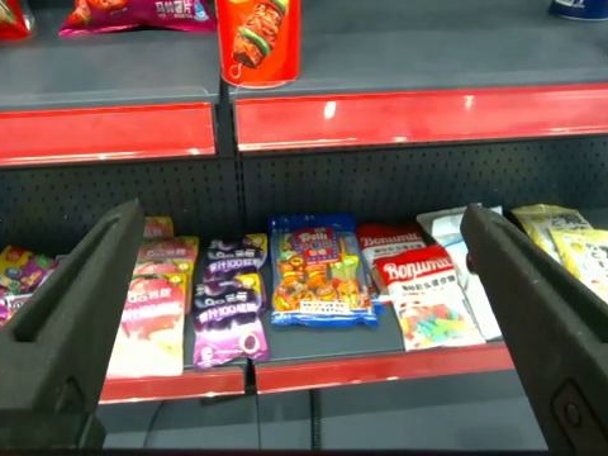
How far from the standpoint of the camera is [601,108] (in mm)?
353

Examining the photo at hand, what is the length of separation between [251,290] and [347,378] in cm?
20.1

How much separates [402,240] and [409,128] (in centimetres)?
44.4

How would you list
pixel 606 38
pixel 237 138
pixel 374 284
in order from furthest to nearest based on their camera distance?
pixel 374 284 → pixel 606 38 → pixel 237 138

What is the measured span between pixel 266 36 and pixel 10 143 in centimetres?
21.3

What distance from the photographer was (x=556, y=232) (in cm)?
79.0

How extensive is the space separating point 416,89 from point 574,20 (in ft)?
0.987

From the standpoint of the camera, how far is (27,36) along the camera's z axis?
0.429m

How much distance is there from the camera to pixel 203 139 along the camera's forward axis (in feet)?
1.030

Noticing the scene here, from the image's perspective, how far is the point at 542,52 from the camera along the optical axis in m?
0.395

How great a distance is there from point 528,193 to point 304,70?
26.51 inches

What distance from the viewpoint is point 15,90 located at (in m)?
0.316

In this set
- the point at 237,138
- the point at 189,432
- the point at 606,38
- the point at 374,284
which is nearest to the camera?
the point at 237,138

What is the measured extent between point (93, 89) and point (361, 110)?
0.705 feet

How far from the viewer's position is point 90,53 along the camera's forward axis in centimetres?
38.7

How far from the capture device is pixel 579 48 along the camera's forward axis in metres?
0.407

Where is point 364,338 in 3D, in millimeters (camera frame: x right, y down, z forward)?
(91, 169, 620)

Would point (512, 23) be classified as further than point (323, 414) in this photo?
No

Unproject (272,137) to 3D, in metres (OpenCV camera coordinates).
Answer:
(-0.024, -0.070, 0.319)

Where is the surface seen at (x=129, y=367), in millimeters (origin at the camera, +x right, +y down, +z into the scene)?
(-250, 202, 563)

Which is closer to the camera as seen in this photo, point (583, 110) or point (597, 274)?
point (583, 110)

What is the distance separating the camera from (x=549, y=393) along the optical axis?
9.5 cm

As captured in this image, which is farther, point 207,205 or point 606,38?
point 207,205
